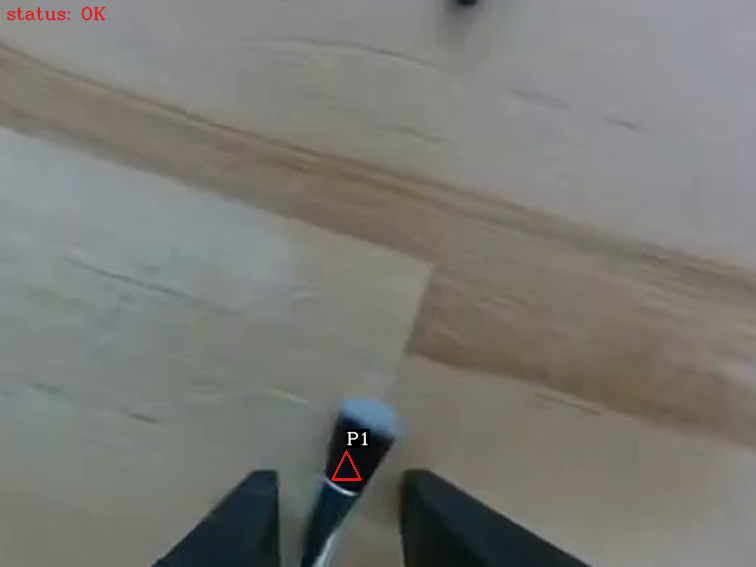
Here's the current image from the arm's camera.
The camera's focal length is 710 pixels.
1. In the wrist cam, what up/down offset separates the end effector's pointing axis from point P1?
0.006 meters up
